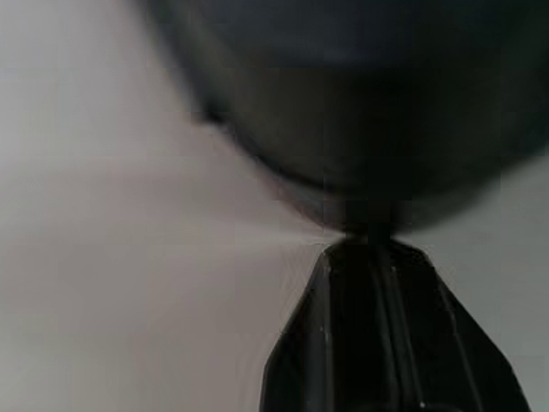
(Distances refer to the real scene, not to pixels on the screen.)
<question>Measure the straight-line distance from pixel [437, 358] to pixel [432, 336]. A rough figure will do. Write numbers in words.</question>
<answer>four millimetres</answer>
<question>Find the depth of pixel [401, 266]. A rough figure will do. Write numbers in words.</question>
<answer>eighty millimetres</answer>
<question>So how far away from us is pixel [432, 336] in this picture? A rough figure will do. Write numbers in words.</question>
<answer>sixty-seven millimetres</answer>
